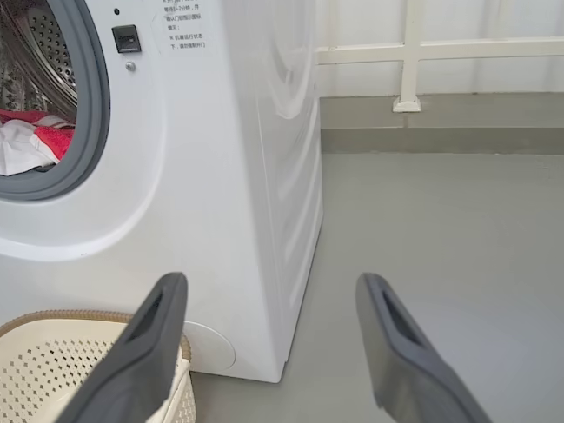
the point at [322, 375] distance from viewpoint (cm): 60
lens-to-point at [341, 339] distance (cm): 65
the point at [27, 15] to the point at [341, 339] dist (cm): 73
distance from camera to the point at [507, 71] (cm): 126
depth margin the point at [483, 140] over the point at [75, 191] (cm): 65
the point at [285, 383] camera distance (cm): 59
